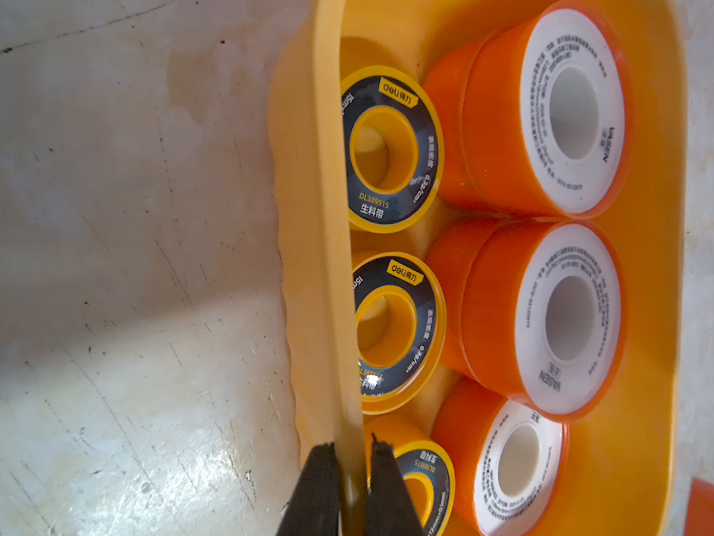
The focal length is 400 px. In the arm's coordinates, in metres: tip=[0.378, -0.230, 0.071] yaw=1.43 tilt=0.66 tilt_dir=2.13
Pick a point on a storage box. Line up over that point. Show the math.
Storage box: pixel (651, 248)
Going straight down, the gripper lands at: (267, 386)
Error right in the image: about 0.153 m
Error up in the image: about 0.043 m
Image right, in the arm's axes = (cos(yaw), sin(yaw)) = (cos(1.43), sin(1.43)) = (0.140, 0.990)
Image up, in the arm's axes = (-sin(yaw), cos(yaw)) = (-0.990, 0.140)
Move = error right * image right + error up * image up = 0.153 * (0.140, 0.990) + 0.043 * (-0.990, 0.140) = (-0.021, 0.157) m
Target = tip + move = (0.378, -0.230) + (-0.021, 0.157) = (0.357, -0.073) m
Length of the move = sqrt((-0.021)^2 + 0.157^2) = 0.158 m
Lined up before the move (within 0.02 m)? 0.158 >= 0.02, so no
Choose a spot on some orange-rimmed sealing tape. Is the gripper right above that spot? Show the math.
Orange-rimmed sealing tape: pixel (504, 125)
Going straight down, the gripper lands at: (267, 386)
Error right in the image: about 0.068 m
Error up in the image: about 0.085 m
Image right, in the arm's axes = (cos(yaw), sin(yaw)) = (cos(1.43), sin(1.43)) = (0.140, 0.990)
Image up, in the arm's axes = (-sin(yaw), cos(yaw)) = (-0.990, 0.140)
Move = error right * image right + error up * image up = 0.068 * (0.140, 0.990) + 0.085 * (-0.990, 0.140) = (-0.075, 0.079) m
Target = tip + move = (0.378, -0.230) + (-0.075, 0.079) = (0.303, -0.151) m
Length of the move = sqrt((-0.075)^2 + 0.079^2) = 0.109 m
Lined up (within 0.02 m)? 0.109 >= 0.02, so no
